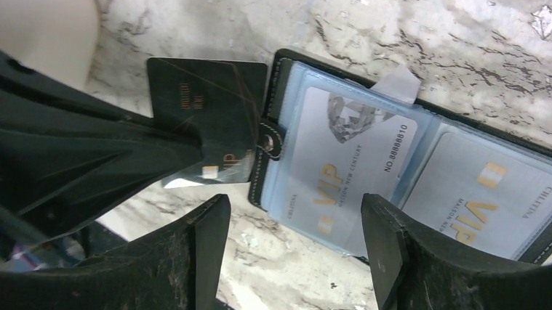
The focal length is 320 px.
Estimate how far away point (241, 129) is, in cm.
17.2
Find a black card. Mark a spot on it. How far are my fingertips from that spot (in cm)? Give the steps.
Where the fingertips would meet: at (296, 200), depth ≈ 14.9 cm
Black card: at (206, 92), depth ≈ 15.0 cm
Forward = object depth - fingertip depth = 15.0 - 14.9 = 0.1 cm
Right of the fingertips ≈ -4.3 cm
Down from the fingertips ≈ -5.1 cm
Straight-line distance = √(forward² + right² + down²) = √(0.1² + (-4.3)² + (-5.1)²) = 6.7 cm
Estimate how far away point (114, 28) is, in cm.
19.9
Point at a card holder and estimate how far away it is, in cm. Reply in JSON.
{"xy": [440, 123], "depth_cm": 14.0}
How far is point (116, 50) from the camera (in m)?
0.206
